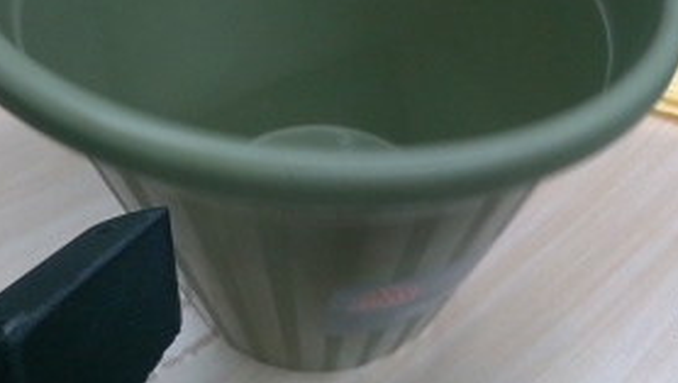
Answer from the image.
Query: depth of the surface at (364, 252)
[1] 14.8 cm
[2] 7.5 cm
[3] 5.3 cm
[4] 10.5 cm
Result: 1
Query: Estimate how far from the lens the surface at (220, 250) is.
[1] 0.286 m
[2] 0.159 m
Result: 2
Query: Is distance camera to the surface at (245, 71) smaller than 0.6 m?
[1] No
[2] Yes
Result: 2
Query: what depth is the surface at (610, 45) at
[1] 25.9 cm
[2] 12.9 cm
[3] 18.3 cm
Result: 3
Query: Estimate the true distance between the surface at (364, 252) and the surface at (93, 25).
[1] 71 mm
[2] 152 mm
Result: 2
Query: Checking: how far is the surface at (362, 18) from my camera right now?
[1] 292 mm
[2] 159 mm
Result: 1
